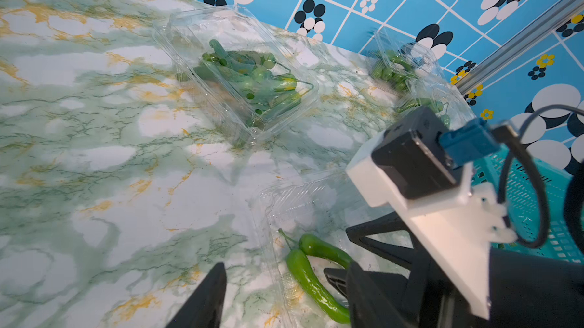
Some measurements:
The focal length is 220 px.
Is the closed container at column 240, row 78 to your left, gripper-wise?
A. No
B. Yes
B
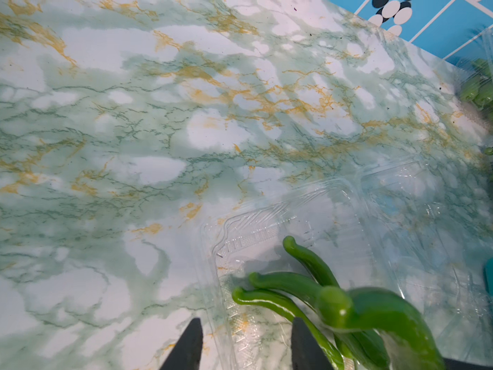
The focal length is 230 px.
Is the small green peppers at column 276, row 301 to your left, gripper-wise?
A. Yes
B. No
B
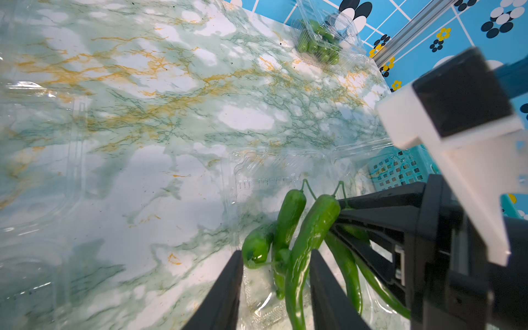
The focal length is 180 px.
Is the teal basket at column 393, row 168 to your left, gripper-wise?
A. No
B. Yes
A
